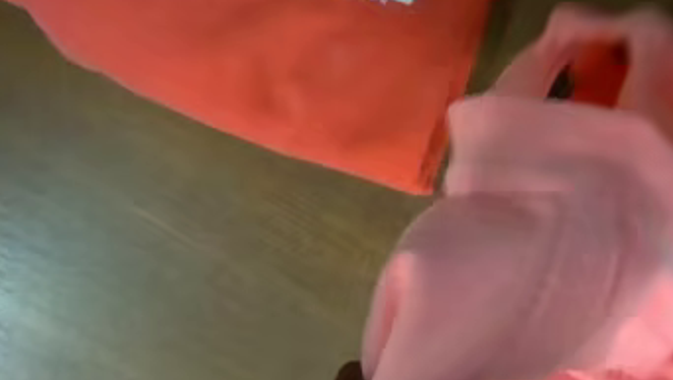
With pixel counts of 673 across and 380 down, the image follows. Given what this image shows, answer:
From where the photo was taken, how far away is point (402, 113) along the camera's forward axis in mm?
283

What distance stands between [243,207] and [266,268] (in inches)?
1.27

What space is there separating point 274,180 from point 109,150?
84 millimetres

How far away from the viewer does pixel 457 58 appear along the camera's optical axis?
0.287 m

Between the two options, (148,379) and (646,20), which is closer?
(646,20)

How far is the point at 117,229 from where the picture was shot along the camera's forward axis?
0.330 m

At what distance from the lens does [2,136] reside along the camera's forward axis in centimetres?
33.3

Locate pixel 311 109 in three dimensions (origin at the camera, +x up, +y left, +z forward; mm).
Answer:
(36, 11, 288)

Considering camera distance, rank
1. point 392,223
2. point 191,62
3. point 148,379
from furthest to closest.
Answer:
point 148,379
point 392,223
point 191,62

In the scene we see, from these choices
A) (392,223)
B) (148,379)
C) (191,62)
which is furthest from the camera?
(148,379)

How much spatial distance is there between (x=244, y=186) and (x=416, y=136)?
0.091 m

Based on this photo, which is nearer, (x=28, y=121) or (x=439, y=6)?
(x=439, y=6)

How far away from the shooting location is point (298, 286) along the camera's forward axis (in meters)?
0.320

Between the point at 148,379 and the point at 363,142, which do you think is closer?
the point at 363,142

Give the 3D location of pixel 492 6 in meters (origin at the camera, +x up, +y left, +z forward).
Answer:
(0.086, -0.074, 0.294)

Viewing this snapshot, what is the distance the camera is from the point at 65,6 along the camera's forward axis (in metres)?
0.271

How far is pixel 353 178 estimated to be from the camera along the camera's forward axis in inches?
12.27

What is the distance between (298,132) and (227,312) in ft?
0.327

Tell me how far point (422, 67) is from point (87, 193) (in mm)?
178

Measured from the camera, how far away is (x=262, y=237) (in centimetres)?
32.0

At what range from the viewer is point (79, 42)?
0.279 m

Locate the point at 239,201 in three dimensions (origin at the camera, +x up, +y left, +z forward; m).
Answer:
(-0.006, 0.047, 0.320)

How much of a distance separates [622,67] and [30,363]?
0.328 m
